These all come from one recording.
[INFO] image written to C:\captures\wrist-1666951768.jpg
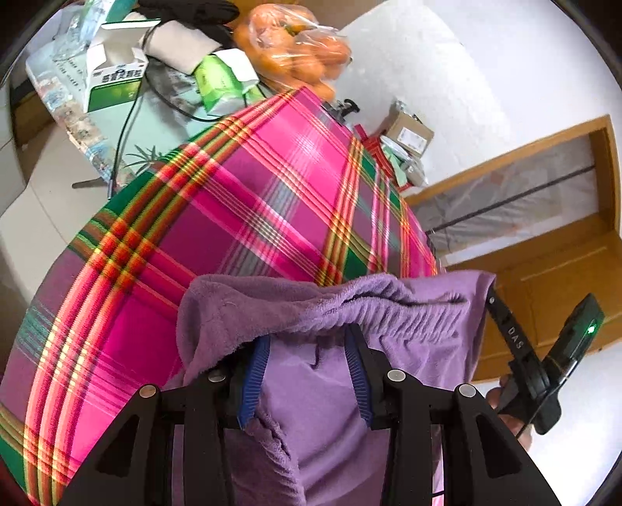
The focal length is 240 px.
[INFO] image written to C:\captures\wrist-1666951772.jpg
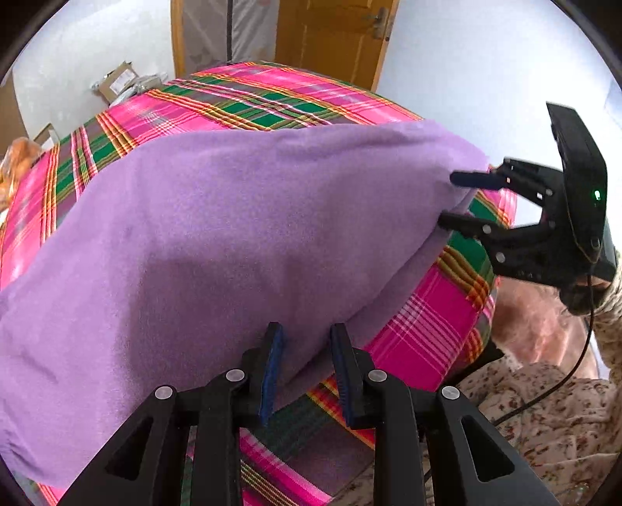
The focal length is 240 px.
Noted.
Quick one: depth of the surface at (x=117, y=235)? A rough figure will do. About 0.12 m.
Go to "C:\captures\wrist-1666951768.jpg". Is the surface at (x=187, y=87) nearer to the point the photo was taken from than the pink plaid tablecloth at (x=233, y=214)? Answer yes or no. No.
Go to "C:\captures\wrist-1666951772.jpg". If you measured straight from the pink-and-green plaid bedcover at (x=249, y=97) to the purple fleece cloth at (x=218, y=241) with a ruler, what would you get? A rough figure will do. Roughly 0.31 m.
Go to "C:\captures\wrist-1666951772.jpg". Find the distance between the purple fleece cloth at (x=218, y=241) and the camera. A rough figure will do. About 0.14 m from the camera.
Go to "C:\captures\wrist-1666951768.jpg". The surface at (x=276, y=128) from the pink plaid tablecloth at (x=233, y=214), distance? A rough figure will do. I get 0.13 m.
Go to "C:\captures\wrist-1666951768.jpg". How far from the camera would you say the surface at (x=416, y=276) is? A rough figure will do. I'd estimate 0.36 m.
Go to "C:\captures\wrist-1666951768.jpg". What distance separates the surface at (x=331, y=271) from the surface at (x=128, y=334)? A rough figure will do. Estimated: 0.17 m.
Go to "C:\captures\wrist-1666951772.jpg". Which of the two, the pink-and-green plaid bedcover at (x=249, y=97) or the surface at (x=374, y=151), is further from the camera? The pink-and-green plaid bedcover at (x=249, y=97) is the more distant one.
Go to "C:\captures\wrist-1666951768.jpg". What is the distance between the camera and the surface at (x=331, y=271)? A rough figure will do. It's 0.21 m away.
